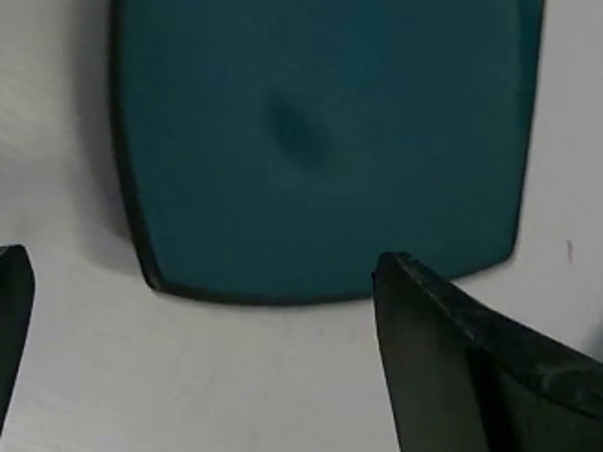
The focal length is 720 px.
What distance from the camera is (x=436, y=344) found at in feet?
0.35

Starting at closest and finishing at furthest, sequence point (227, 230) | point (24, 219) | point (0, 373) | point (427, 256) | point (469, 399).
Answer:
point (469, 399) < point (0, 373) < point (24, 219) < point (227, 230) < point (427, 256)

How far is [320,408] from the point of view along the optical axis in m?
0.29

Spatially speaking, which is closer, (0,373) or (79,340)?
(0,373)

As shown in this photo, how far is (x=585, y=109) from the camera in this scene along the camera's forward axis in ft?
1.19

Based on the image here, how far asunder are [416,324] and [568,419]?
50 millimetres

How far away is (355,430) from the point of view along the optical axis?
0.30 meters

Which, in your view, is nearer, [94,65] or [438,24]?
[94,65]

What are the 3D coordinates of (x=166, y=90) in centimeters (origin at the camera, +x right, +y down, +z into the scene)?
(-4.0, -4.0, 20.7)

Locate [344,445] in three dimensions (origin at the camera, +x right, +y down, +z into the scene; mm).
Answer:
(17, 88, 298)

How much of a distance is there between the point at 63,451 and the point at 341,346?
0.11 m

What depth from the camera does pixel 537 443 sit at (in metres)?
0.07

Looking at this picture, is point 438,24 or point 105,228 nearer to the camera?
point 105,228

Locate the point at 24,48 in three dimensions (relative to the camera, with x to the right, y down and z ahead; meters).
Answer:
(-0.079, -0.051, 0.196)

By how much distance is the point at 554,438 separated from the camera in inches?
2.76

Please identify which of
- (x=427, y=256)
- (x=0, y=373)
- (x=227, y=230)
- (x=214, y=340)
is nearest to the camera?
(x=0, y=373)

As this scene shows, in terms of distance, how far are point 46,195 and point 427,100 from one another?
0.14 m

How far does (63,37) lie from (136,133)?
3.6cm

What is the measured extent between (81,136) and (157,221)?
3.5 centimetres

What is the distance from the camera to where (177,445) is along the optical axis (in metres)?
0.25

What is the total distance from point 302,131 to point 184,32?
0.06 metres

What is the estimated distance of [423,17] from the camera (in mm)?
265

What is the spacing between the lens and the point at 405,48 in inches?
10.36
